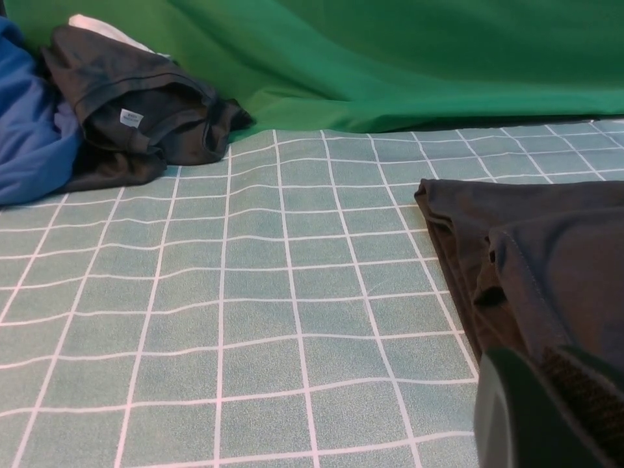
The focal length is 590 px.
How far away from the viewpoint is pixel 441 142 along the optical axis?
0.596 metres

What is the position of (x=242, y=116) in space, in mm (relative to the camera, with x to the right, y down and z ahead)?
(-74, -126, 625)

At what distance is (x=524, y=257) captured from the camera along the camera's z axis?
35.9 centimetres

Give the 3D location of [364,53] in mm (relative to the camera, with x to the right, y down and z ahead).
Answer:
(55, -191, 626)

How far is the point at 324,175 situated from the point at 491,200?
150 mm

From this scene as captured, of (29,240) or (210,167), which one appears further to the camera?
(210,167)

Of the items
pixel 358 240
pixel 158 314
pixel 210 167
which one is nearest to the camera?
pixel 158 314

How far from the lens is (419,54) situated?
0.626m

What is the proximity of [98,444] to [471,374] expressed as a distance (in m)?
0.202

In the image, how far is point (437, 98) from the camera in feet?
2.067

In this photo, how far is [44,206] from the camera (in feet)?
1.648

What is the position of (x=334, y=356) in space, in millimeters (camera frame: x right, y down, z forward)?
(13, 72, 343)

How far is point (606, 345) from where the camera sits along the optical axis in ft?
0.999

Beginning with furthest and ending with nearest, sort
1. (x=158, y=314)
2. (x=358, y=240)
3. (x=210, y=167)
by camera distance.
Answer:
1. (x=210, y=167)
2. (x=358, y=240)
3. (x=158, y=314)

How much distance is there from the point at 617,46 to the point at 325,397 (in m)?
0.530

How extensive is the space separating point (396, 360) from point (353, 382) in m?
0.031

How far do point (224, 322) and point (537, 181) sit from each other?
31.3 centimetres

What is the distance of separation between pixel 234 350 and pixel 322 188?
21.1 centimetres

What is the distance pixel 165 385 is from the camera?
12.85 inches

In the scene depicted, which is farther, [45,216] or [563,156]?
[563,156]

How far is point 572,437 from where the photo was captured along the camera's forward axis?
89mm

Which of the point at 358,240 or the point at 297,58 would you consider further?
the point at 297,58

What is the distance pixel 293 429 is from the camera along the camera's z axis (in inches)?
11.79
